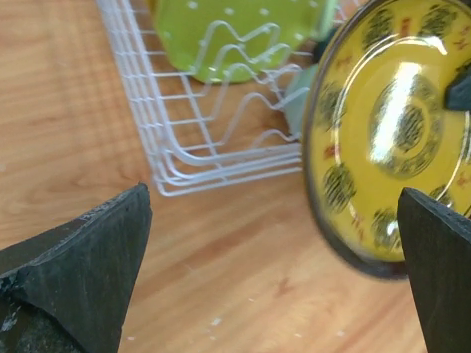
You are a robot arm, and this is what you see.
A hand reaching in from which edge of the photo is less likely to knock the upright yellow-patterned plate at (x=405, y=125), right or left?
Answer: Left.
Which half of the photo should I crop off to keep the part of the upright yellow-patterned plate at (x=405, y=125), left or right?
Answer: Left.
